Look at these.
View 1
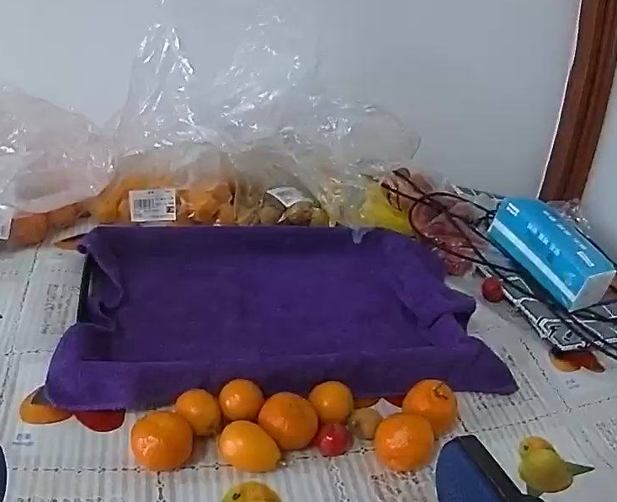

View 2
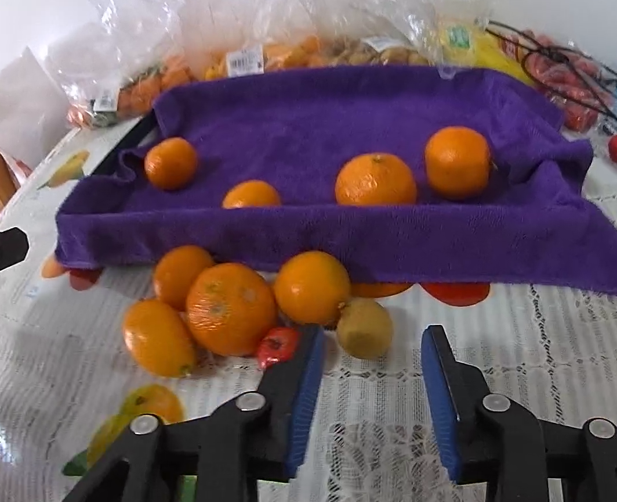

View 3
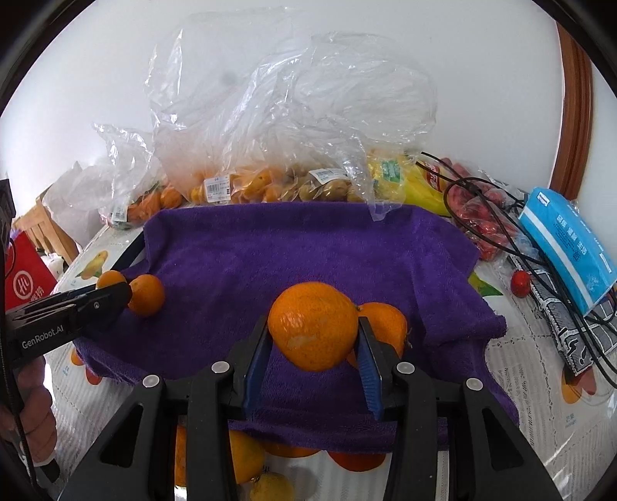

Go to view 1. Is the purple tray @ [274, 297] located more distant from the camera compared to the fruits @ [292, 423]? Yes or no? yes
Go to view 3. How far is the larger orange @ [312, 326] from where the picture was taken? 3.7 in
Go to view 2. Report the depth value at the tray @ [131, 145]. 11.2 in
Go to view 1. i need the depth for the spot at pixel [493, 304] 22.1 in
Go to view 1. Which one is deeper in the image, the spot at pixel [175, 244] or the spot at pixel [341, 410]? the spot at pixel [175, 244]
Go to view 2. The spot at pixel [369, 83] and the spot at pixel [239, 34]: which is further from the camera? the spot at pixel [239, 34]
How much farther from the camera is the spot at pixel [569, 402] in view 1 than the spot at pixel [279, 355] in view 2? 11.6 in
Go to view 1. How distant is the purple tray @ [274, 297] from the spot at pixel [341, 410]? 6.4 in
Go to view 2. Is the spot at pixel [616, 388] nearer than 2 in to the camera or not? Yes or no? no
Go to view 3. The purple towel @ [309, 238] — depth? 9.8 in
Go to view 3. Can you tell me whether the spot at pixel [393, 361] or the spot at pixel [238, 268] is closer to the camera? the spot at pixel [393, 361]
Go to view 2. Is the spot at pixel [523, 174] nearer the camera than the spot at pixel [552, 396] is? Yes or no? no
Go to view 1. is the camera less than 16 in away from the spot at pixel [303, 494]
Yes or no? yes
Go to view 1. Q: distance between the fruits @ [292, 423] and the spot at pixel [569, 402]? 11.0 in
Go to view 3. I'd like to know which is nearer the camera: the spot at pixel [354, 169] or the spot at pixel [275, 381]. the spot at pixel [275, 381]
